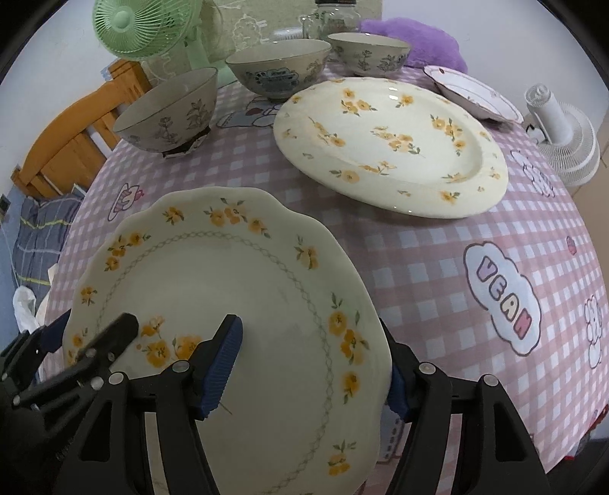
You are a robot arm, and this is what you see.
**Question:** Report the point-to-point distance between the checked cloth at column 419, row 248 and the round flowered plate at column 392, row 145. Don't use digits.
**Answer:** Ten centimetres.

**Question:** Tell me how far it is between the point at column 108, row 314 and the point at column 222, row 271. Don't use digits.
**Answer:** Ten centimetres.

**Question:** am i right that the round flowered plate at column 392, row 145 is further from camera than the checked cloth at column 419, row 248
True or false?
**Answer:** True.

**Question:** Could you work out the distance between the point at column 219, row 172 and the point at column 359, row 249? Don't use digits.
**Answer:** Fourteen centimetres.

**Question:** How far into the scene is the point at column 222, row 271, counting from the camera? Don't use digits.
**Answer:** Fourteen centimetres.

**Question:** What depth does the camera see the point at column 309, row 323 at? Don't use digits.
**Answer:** Eleven centimetres.

